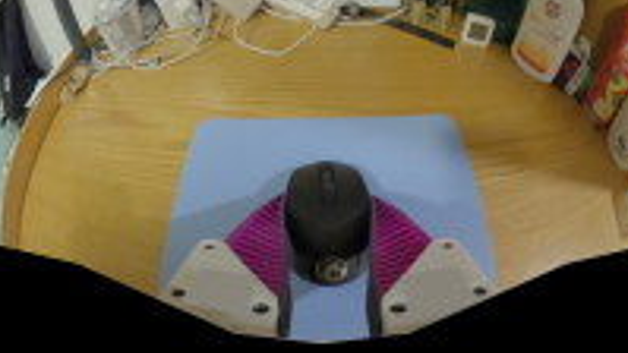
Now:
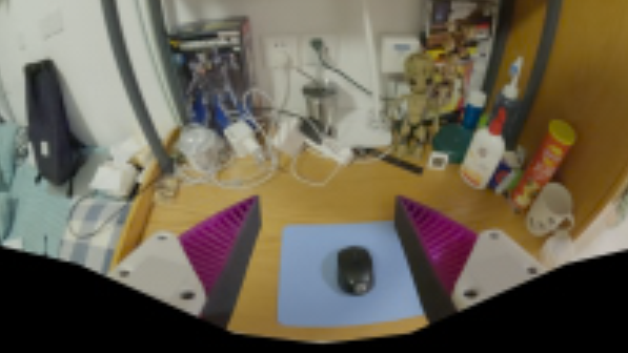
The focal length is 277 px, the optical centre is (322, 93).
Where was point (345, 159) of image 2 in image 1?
[324, 15]
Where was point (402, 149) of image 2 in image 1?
[419, 10]
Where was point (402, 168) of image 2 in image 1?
[420, 37]
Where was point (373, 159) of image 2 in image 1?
[372, 21]
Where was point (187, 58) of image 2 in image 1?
out of view
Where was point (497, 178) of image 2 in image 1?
[566, 68]
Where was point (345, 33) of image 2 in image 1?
out of view
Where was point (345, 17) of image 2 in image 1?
out of view
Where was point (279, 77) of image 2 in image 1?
out of view
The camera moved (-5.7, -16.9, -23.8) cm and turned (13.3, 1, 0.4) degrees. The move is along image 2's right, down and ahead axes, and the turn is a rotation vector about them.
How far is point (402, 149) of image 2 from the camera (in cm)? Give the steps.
Same point in image 1: (419, 10)
Lens distortion: too large to triangulate
Depth: about 63.3 cm
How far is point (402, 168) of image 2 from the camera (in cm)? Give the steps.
Same point in image 1: (420, 37)
Lens distortion: too large to triangulate
Depth: about 61.0 cm
